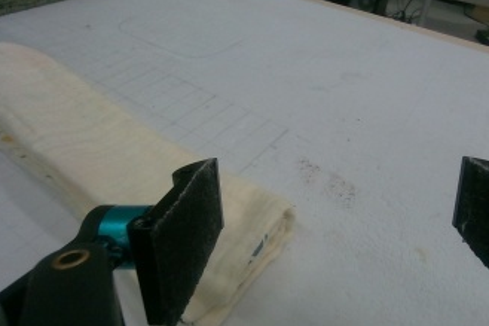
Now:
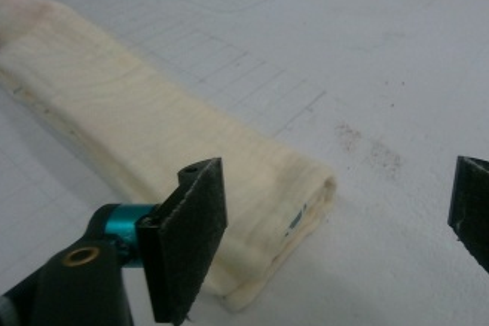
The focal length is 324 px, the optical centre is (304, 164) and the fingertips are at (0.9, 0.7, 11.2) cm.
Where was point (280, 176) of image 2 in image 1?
[245, 210]
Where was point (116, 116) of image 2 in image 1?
[94, 160]
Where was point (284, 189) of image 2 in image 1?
[249, 222]
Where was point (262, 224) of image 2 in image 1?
[228, 254]
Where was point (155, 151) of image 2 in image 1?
[131, 192]
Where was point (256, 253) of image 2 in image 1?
[223, 281]
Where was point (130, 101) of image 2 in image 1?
[107, 146]
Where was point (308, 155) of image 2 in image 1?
[271, 189]
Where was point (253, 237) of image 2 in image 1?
[220, 266]
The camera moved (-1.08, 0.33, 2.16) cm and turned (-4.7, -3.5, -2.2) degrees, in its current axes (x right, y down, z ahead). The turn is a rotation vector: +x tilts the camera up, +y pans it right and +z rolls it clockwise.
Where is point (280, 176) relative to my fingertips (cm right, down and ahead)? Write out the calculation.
Match in image 1: (245, 210)
Lens distortion: small
Corrected for the turn = (245, 210) rotated by (4.7, 3.5, 2.2) degrees = (264, 181)
Shift in x = 264 - 280 = -16 px
Pixels from centre = 264 - 304 = -40 px
Depth = (focal length × move right - pixels from centre × move ahead) / shift = (324 × (-1.08) - (-40) × 2.16) / (-16) = (-349.92 - (-86.4)) / (-16) = -263.52 / (-16) = 16.5 cm
Right of the camera = (x - centre x) × depth / focal length = (280 - 304) × 16.5 / 324 = -1.2 cm
Down from the camera = (y - centre y) × depth / focal length = (176 - 164) × 16.5 / 324 = 0.6 cm
From the fingertips = (right, down, depth) - fingertips = (-1.2, 0.6, 16.5) - (0.9, 0.7, 11.2) = (-2.1, -0.1, 5.3) cm
Would the fingertips close on that exact spot? no
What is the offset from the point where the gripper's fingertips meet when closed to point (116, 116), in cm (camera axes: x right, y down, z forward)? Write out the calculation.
Match in image 1: (94, 160)
Lens distortion: small
Corrected for the turn = (94, 160) rotated by (4.7, 3.5, 2.2) degrees = (121, 127)
Shift in y = 127 - 116 = 11 px
Pixels from centre = 127 - 164 = -37 px
Depth = (focal length × move down - pixels from centre × move ahead) / shift = (324 × 0.33 - (-37) × 2.16) / 11 = (106.92 - (-79.92)) / 11 = 186.84 / 11 = 17.0 cm
Right of the camera = (x - centre x) × depth / focal length = (116 - 304) × 17.0 / 324 = -9.9 cm
Down from the camera = (y - centre y) × depth / focal length = (116 - 164) × 17.0 / 324 = -2.5 cm
From the fingertips = (right, down, depth) - fingertips = (-9.9, -2.5, 17.0) - (0.9, 0.7, 11.2) = (-10.8, -3.2, 5.8) cm
Would the fingertips close on that exact spot? no
